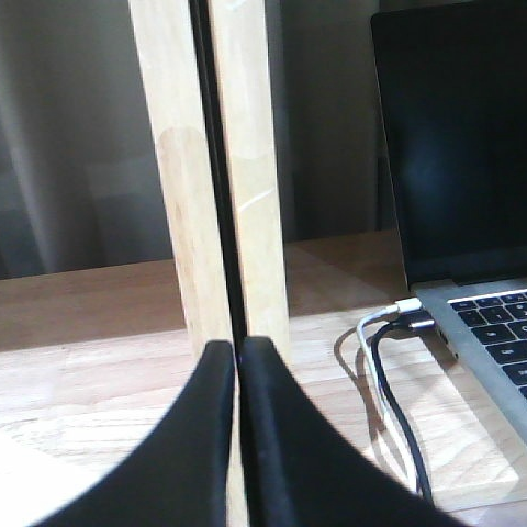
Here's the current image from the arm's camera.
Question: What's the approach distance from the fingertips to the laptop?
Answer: 33.5 cm forward.

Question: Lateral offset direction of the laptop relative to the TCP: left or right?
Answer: Looks like right.

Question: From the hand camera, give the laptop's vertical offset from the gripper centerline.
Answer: It's 2.9 cm up.

